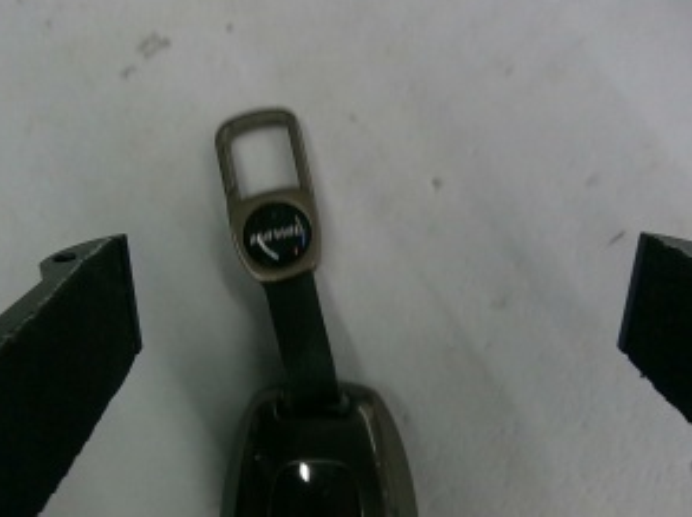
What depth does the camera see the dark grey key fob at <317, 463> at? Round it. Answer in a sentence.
From where the picture was taken, the dark grey key fob at <317, 463> is about 0.10 m away.

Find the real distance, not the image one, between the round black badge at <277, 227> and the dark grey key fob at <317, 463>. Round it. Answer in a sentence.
The distance from the round black badge at <277, 227> to the dark grey key fob at <317, 463> is 0.05 m.

